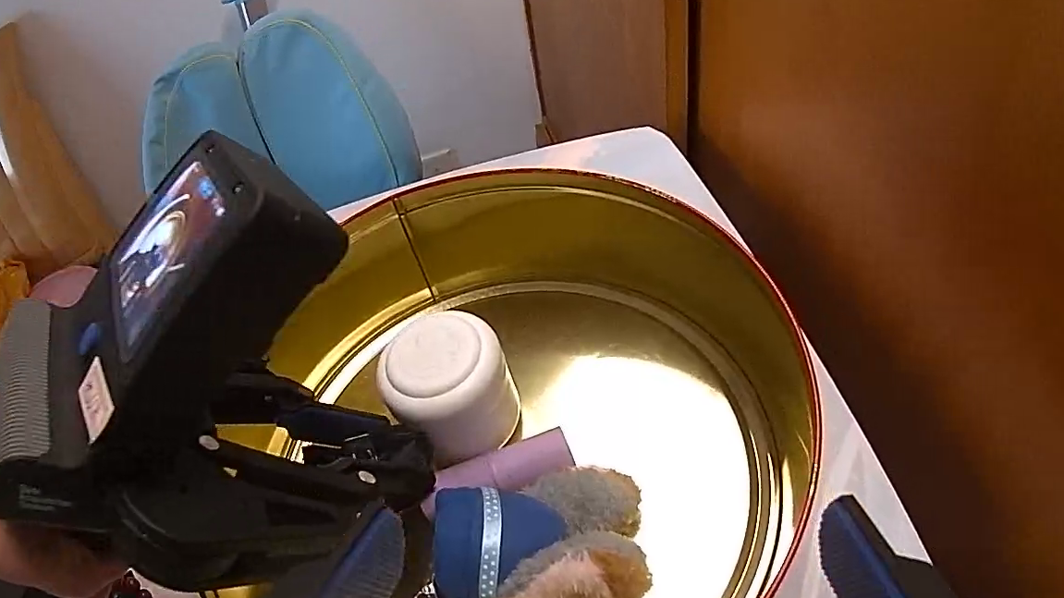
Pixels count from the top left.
Hey, which is nearer the camera, the white jar or the blue suitcase?

The white jar.

How broad is the white jar in centimeters?

5.5 cm.

Which has the lower depth value, the wooden wardrobe or the small white table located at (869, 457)?

The wooden wardrobe.

Give the depth of the lilac tube relative to the camera. [centimeters]

24.4 cm.

